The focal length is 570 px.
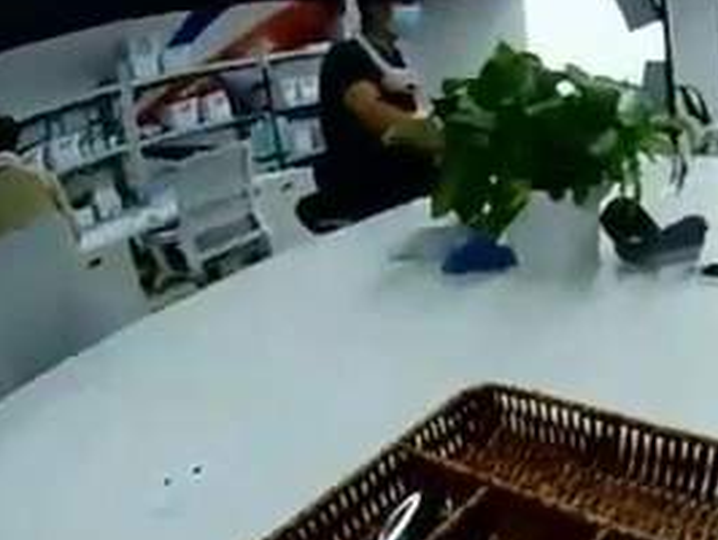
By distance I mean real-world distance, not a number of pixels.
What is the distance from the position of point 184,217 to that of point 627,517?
2.627m

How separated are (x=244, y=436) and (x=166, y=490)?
0.101 m

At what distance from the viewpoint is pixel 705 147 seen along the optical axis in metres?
2.945

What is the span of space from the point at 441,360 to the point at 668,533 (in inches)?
13.40

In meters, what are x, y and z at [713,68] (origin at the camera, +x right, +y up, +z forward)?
(3.161, 2.087, 4.437)

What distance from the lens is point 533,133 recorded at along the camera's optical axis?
0.689 meters

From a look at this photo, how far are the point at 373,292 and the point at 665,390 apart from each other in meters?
0.503

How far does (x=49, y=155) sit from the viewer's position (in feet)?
14.416

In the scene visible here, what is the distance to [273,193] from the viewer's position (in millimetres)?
3056

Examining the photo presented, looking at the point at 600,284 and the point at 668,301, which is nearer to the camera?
the point at 668,301

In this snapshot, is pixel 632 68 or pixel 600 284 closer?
pixel 600 284

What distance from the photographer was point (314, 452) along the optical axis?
1.626 feet

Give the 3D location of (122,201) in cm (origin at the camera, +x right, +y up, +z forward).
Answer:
(-215.7, 67.9, 483.2)

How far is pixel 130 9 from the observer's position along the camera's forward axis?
463.4 cm

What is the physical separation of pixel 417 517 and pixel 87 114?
515.1cm

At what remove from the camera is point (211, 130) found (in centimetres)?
509.9

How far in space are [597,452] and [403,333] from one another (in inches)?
14.10

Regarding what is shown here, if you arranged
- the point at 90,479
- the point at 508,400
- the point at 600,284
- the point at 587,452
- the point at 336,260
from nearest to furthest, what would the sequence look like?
the point at 587,452 → the point at 508,400 → the point at 90,479 → the point at 600,284 → the point at 336,260

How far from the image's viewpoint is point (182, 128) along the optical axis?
4.972 m

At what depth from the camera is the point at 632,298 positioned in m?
0.661

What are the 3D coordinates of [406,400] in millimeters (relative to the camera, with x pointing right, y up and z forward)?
(45, -126, 543)

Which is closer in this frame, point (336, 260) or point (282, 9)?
point (336, 260)

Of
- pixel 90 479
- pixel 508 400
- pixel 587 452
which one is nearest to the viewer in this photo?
pixel 587 452
